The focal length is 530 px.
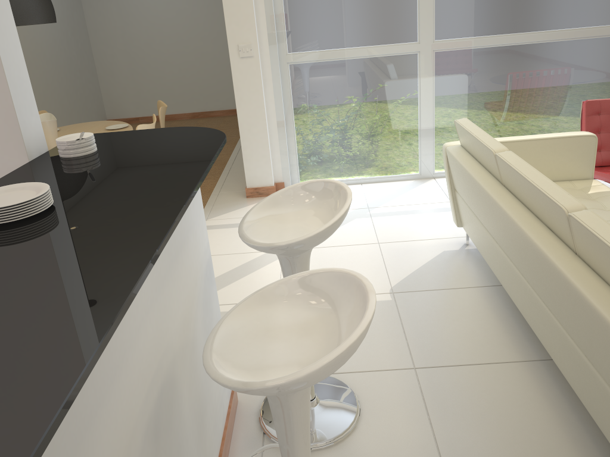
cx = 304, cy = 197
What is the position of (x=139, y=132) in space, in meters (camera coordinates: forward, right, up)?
(2.32, -0.73, 0.28)

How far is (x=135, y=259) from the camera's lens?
3.64ft

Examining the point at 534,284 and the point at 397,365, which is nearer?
the point at 534,284

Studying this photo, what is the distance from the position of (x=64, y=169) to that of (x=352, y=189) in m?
3.37

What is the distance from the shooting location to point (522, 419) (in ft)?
7.14

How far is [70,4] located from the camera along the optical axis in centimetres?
796

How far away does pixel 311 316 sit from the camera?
4.67 ft

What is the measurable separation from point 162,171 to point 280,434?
0.88 m

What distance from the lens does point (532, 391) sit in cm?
232

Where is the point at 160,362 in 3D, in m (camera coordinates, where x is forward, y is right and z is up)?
(1.43, -0.39, -0.45)

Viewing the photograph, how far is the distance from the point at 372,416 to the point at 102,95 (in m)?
8.01

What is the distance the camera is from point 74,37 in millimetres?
8016

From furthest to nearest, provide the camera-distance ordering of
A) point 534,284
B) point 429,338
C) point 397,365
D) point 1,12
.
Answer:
1. point 429,338
2. point 397,365
3. point 534,284
4. point 1,12

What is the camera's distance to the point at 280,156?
195 inches

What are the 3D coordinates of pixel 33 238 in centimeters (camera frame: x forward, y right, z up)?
(127, -65, -10)

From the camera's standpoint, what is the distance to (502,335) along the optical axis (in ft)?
8.90

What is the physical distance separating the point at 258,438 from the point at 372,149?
3258 millimetres

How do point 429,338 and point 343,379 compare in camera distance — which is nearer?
point 343,379

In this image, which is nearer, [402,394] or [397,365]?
[402,394]

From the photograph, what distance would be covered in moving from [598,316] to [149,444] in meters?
1.34

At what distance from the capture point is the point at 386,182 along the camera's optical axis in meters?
5.06

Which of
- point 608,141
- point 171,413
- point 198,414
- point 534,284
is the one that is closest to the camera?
point 171,413

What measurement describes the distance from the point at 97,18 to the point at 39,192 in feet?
26.2
